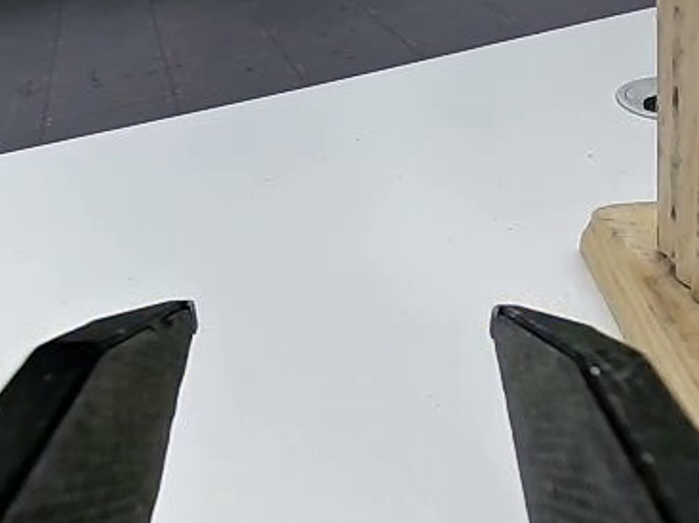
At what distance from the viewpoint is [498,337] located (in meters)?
0.10

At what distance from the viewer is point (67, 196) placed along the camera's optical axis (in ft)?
1.16

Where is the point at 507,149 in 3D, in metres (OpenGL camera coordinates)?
(0.096, 0.068, -0.353)

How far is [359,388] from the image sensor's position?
0.733 feet

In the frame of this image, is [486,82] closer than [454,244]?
No

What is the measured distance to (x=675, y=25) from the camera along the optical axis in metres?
0.19

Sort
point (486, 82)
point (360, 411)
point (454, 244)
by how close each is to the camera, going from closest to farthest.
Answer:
1. point (360, 411)
2. point (454, 244)
3. point (486, 82)

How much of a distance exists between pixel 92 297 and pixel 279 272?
3.59 inches

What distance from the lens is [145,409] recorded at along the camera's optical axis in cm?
8.1

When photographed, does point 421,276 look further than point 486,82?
No

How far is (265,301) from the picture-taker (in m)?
0.27

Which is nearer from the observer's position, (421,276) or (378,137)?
(421,276)

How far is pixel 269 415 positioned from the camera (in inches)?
8.56

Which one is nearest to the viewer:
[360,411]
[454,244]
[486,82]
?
[360,411]

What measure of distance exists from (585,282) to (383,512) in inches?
5.55

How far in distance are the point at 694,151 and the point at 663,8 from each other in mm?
48

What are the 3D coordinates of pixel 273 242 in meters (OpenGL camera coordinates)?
(-0.040, 0.010, -0.303)

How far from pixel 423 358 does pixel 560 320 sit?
5.84 inches

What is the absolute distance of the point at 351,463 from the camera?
20.0cm

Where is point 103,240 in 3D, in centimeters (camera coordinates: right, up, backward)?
(-13.4, 1.1, -31.8)

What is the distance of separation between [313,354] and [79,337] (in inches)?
6.62

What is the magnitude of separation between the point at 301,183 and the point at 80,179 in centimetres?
14.3

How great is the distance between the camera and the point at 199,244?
0.31 meters
